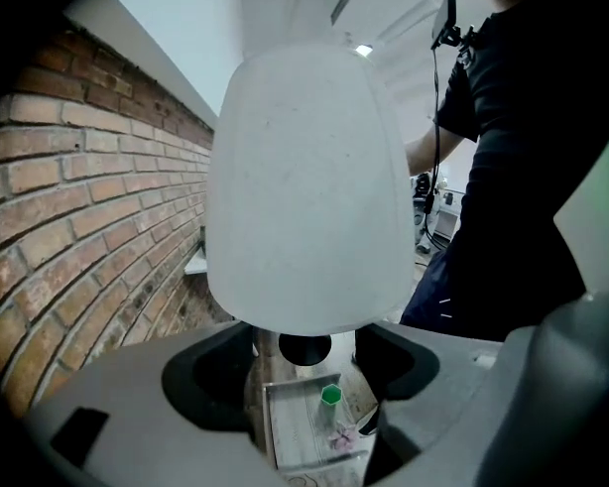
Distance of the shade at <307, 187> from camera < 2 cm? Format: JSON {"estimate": false}
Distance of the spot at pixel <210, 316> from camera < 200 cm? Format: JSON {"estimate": true}
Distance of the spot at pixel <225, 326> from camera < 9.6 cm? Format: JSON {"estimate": true}
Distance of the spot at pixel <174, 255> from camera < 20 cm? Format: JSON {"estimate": false}
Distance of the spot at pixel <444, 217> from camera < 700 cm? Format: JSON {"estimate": true}
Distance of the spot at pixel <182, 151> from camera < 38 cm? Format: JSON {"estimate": false}
